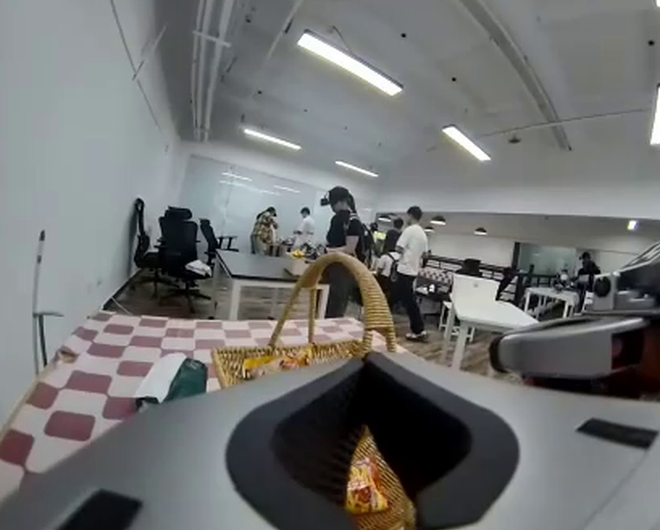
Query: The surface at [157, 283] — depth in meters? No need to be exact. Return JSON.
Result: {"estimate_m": 2.8}
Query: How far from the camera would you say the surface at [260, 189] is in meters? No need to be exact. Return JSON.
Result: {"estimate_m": 5.2}
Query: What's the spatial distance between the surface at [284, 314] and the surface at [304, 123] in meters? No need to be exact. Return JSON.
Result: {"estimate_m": 5.6}
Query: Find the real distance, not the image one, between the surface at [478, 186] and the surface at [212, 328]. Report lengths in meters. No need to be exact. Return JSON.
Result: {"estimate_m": 5.1}
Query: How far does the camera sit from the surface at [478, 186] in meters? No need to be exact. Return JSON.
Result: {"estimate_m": 4.2}
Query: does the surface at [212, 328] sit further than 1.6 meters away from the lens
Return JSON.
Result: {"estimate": false}
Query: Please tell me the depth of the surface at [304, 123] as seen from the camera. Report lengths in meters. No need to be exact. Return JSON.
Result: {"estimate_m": 4.9}
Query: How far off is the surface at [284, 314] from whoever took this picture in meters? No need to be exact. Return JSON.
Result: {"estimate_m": 0.3}
